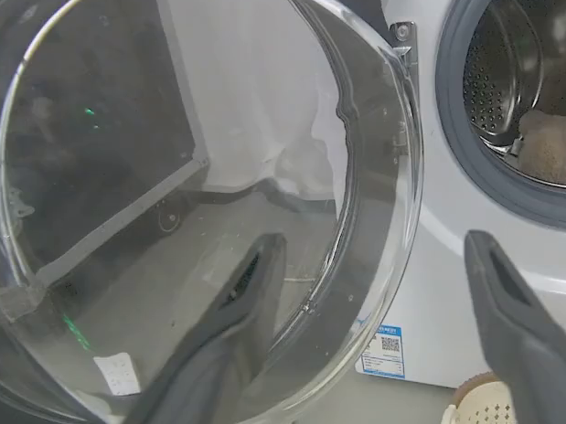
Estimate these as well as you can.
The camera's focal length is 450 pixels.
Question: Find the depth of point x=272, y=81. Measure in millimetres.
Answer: 263

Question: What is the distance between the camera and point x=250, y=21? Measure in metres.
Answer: 0.250

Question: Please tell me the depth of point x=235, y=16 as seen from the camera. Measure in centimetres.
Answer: 24.7

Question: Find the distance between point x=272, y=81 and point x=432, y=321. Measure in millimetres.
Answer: 447

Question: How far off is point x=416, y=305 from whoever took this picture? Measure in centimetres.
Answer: 58.6

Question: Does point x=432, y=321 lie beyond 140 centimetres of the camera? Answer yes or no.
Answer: no

